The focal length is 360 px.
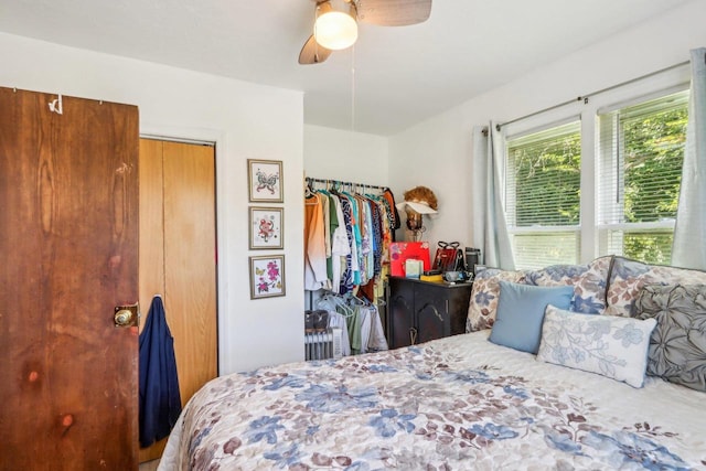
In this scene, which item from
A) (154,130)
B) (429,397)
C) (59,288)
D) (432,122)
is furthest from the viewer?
(432,122)

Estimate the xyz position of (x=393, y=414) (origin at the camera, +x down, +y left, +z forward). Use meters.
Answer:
(0.58, -0.13, 1.16)

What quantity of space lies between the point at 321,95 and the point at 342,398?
228cm

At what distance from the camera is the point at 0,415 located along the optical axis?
1.45 m

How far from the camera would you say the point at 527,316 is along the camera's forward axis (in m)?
1.86

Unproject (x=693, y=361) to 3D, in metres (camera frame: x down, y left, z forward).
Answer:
(0.47, -1.28, 1.34)

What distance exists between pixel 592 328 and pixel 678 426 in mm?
513

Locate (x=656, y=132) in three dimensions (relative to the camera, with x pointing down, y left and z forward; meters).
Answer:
(-0.54, -1.61, 1.89)

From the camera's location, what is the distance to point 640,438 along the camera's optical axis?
1009 mm

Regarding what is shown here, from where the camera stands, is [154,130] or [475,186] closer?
[154,130]

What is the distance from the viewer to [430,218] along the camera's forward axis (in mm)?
3402

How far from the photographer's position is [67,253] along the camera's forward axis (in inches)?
60.8

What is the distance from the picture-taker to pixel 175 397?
7.47ft

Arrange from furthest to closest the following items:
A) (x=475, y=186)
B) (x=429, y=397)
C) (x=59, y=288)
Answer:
(x=475, y=186), (x=59, y=288), (x=429, y=397)

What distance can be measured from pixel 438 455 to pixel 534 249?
6.51 feet

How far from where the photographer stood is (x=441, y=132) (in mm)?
3227

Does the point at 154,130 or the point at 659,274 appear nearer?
the point at 659,274

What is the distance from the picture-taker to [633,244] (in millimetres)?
1976

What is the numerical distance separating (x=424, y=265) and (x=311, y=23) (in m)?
2.08

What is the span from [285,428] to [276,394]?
249 mm

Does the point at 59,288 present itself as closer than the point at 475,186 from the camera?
Yes

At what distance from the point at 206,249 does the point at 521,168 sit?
2331 mm

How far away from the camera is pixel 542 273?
209cm
